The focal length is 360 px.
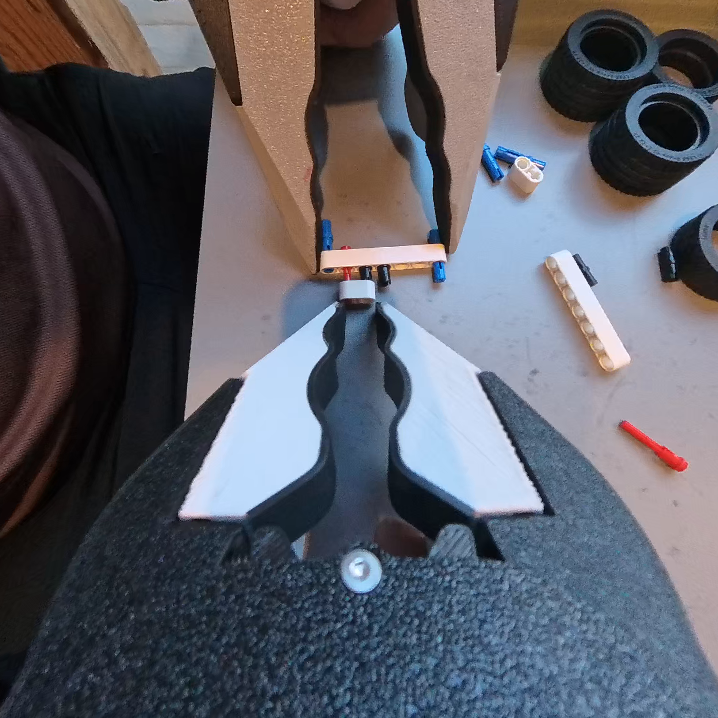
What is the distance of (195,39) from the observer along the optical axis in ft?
3.269

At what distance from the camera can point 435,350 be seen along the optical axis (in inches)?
4.16

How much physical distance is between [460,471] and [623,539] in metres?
0.028

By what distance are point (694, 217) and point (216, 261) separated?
0.215 meters

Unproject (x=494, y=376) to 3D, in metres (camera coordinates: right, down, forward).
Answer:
(0.037, 0.004, 0.096)

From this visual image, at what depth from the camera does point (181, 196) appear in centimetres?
28.6

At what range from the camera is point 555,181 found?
0.166 meters

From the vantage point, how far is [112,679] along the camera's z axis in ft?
0.145

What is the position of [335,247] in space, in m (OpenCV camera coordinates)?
(-0.010, -0.052, 0.160)

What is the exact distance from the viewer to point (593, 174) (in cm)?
16.7

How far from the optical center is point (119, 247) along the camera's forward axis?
0.253m

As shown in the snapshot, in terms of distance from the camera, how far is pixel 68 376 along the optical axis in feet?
0.646

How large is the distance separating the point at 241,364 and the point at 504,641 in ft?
0.421

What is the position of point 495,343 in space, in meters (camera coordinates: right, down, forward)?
(0.059, -0.008, 0.152)

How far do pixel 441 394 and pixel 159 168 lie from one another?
0.313 meters

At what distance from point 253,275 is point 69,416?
0.468 feet

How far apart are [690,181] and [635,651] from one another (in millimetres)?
212

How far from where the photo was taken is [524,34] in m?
0.182
